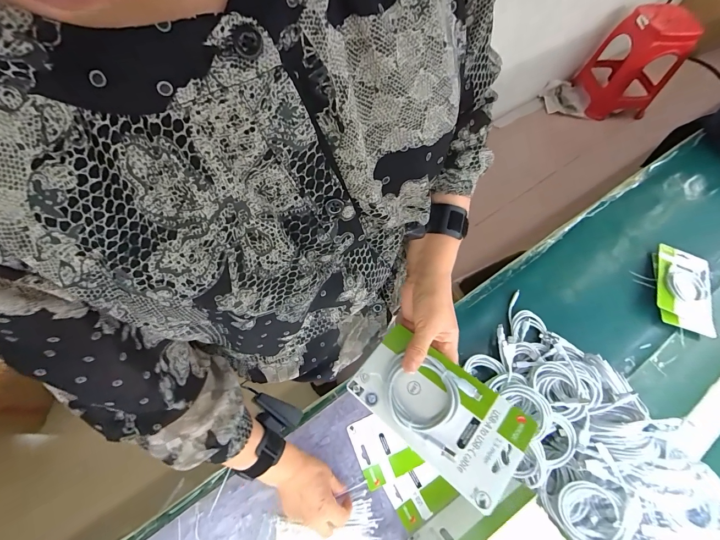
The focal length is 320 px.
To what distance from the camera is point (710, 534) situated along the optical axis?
1.388 feet

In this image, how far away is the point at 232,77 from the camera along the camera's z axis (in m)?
0.14

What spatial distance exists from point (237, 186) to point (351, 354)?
30.5cm

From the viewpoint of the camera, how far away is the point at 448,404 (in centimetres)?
33.8

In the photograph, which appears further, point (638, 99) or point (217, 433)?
point (638, 99)

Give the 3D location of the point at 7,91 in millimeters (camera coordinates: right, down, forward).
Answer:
(-135, -68, 122)

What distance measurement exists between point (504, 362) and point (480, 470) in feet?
0.98

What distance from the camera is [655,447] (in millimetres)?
482

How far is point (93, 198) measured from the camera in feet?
0.48

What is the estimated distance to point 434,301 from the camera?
358mm

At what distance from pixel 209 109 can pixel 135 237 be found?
0.07 meters

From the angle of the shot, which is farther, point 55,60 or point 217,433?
point 217,433

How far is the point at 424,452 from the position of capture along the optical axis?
329mm

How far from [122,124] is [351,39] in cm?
11.5

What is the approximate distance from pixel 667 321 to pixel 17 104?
93.3 cm

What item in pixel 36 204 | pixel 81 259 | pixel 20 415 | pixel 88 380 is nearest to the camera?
pixel 36 204

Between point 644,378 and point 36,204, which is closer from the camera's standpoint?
point 36,204

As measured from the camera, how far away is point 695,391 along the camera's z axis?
0.61 metres

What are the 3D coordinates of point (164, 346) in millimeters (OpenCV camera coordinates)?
(-182, 71, 298)

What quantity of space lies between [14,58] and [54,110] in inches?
0.76

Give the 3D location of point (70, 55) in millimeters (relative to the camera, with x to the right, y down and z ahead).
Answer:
(-108, -80, 120)

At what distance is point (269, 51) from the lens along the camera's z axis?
0.14 meters

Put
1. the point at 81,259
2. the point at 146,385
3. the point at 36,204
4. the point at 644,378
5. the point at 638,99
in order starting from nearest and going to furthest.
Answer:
the point at 36,204
the point at 81,259
the point at 146,385
the point at 644,378
the point at 638,99
